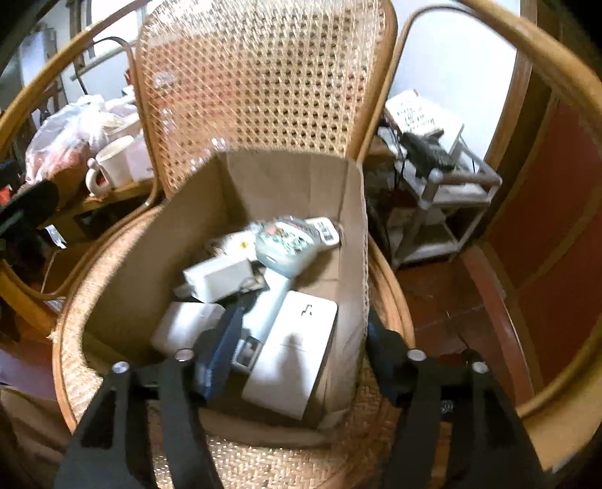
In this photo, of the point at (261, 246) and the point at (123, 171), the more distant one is the point at (123, 171).
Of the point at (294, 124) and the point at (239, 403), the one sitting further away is the point at (294, 124).
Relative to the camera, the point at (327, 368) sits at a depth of 0.170 metres.
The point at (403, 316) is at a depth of 0.217 metres.
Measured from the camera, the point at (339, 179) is 0.233 metres away.
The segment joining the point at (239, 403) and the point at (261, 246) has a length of 0.139 metres.
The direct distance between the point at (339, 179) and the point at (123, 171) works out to 0.445 metres.
